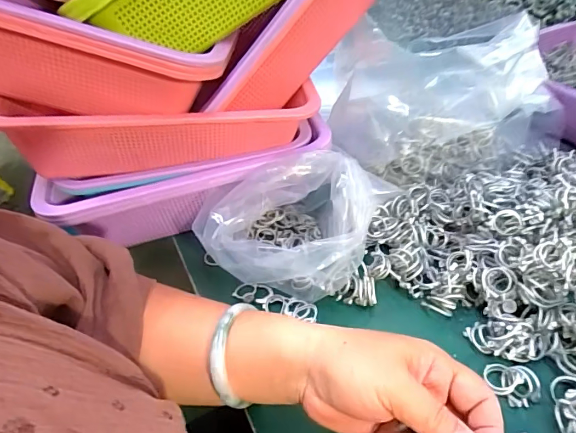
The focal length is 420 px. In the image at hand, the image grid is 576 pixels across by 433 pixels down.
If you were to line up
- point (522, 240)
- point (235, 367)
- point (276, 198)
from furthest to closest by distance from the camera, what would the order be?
point (276, 198) > point (522, 240) > point (235, 367)

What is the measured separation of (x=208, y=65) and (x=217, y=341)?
0.690 ft

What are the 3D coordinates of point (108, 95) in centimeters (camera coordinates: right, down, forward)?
(-14.9, -10.1, 35.1)

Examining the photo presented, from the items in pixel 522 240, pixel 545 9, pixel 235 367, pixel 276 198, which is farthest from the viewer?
pixel 545 9

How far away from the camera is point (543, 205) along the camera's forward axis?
0.36m

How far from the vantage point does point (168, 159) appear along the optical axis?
0.41 m

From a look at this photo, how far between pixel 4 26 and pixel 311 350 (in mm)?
306

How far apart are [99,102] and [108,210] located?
0.10 m

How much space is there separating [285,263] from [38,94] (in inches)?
9.97

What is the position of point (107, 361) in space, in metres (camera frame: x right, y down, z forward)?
(-0.098, 0.079, 0.230)

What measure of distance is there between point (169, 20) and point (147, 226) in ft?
0.67

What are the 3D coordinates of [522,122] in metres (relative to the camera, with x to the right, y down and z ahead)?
(0.282, -0.114, 0.496)

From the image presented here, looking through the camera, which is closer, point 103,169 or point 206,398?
point 206,398

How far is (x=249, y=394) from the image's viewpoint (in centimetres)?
27.4

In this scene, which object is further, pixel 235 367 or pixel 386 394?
pixel 235 367

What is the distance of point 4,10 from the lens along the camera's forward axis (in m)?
0.29

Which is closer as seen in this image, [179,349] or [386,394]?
[386,394]

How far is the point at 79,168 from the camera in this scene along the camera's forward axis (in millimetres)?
403

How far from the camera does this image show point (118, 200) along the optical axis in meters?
0.39

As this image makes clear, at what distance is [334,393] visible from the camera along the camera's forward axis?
0.23 m

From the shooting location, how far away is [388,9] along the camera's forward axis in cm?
98.5

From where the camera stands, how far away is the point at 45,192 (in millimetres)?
421

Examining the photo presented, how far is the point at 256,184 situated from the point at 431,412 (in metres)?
0.25
